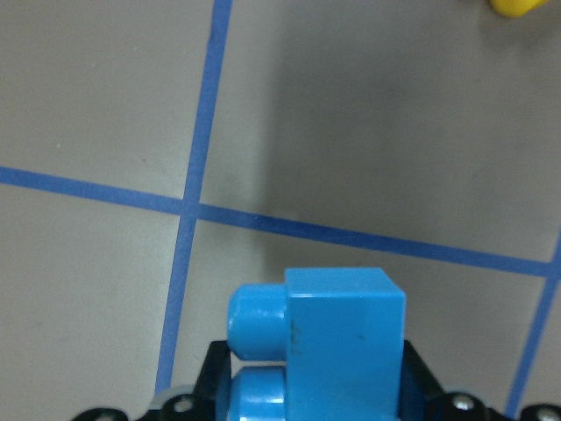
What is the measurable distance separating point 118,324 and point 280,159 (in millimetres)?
146

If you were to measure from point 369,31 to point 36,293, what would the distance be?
0.256 metres

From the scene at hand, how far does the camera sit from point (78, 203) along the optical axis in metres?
0.244

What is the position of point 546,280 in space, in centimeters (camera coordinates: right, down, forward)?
(17.2, 4.4, 26.5)

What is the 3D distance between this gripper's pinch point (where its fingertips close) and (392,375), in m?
0.039

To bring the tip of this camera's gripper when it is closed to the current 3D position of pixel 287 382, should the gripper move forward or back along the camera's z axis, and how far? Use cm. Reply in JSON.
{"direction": "back", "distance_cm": 3.0}

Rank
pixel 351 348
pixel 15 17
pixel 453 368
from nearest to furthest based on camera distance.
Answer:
pixel 351 348 → pixel 15 17 → pixel 453 368

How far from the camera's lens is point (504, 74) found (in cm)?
24.3

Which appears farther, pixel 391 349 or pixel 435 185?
pixel 435 185

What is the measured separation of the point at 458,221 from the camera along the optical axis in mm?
256

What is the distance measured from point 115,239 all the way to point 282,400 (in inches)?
6.33

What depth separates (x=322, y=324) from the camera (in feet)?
0.416

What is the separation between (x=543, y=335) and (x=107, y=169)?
30.1 centimetres

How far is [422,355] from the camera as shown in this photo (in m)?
0.270

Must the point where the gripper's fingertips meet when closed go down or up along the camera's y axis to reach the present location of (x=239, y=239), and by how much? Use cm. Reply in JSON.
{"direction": "up", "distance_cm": 4.1}

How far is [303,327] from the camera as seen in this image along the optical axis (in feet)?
0.416

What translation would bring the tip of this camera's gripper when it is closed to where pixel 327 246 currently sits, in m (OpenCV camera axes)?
(0.015, -0.036, 0.094)

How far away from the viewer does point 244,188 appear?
247 mm

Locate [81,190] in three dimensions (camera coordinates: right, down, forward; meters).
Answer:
(-0.121, -0.013, 0.243)

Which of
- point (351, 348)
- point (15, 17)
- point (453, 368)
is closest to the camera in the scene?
point (351, 348)

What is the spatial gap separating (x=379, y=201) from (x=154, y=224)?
13.8cm

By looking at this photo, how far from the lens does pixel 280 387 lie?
13.6cm

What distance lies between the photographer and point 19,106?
0.769 ft

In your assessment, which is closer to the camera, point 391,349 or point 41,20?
point 391,349

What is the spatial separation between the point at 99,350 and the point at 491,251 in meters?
0.258

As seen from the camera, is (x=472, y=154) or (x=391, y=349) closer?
(x=391, y=349)

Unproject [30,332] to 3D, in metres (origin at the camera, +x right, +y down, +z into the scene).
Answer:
(-0.160, 0.076, 0.256)
